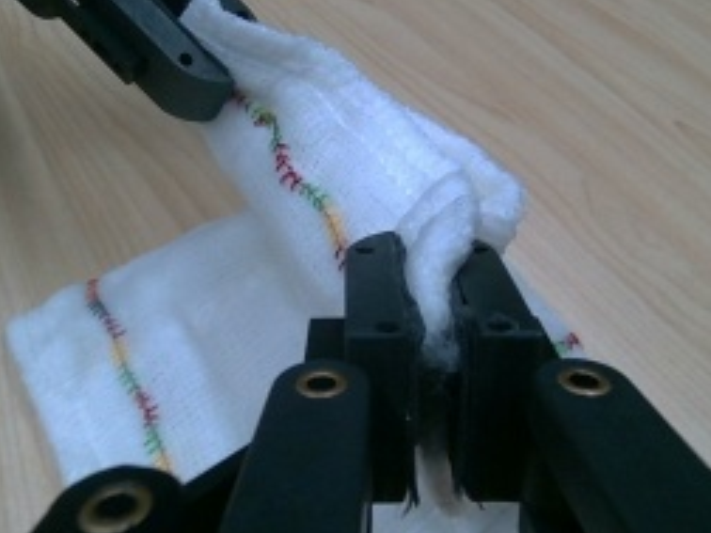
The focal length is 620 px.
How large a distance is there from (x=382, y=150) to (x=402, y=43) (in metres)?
0.212

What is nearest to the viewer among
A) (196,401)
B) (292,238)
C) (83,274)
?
(292,238)

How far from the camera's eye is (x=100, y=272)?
220 mm

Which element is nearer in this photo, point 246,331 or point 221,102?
point 221,102

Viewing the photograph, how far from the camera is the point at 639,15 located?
0.317m

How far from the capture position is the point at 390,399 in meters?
0.075

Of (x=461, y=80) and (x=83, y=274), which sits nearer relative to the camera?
(x=83, y=274)

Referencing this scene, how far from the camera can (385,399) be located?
75 mm

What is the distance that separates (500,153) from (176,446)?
168 mm

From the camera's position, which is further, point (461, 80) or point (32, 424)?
point (461, 80)

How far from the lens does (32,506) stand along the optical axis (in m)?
0.174

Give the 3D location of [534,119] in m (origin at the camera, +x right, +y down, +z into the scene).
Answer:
(0.079, -0.065, 0.268)

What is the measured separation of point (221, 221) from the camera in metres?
0.228

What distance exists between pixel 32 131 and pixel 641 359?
0.258 m

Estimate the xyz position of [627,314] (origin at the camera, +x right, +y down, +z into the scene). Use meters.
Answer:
(0.093, 0.016, 0.209)

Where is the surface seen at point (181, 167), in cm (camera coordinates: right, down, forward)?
(-7.1, -4.1, 25.1)

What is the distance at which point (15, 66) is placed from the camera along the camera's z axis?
293 millimetres

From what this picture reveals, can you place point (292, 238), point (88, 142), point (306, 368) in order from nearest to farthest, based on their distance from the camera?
1. point (306, 368)
2. point (292, 238)
3. point (88, 142)

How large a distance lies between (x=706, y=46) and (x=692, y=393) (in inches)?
7.88

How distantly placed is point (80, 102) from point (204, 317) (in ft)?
0.449

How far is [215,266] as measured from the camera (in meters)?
0.216

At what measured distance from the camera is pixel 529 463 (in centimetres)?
7.5

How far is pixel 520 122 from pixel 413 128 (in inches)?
6.60
